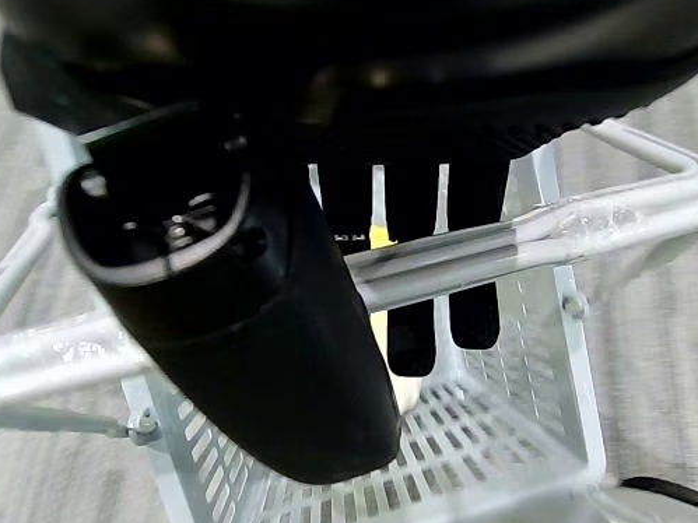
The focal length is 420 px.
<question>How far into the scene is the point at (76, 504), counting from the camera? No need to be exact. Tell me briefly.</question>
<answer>I'd say 61 centimetres.</answer>
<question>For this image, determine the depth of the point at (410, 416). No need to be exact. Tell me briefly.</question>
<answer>It's about 40 centimetres away.</answer>
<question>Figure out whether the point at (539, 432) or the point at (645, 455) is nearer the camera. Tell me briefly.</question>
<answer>The point at (539, 432) is closest.</answer>
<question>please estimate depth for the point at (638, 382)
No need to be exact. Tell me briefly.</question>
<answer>The depth is 57 centimetres.</answer>
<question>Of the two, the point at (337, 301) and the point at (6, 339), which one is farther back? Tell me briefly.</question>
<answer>That's the point at (6, 339).</answer>
